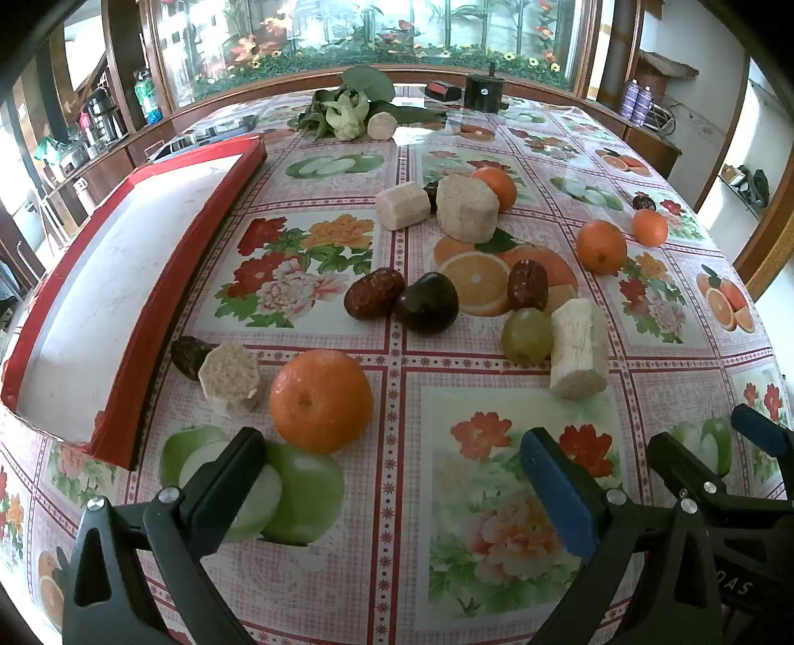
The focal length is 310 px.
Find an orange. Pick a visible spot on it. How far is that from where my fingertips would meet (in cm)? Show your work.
Where the fingertips would meet: at (391, 421), depth ≈ 13.1 cm
Orange: at (321, 397), depth ≈ 9.1 cm
Forward = object depth - fingertip depth = 9.1 - 13.1 = -4.0 cm
Right of the fingertips ≈ -2.1 cm
Down from the fingertips ≈ -1.8 cm
Straight-line distance = √(forward² + right² + down²) = √((-4.0)² + (-2.1)² + (-1.8)²) = 4.9 cm
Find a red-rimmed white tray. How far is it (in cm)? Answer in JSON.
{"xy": [139, 278], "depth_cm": 16.2}
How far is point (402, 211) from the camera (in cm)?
16.2
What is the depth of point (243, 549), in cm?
8.6
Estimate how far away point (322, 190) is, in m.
0.206
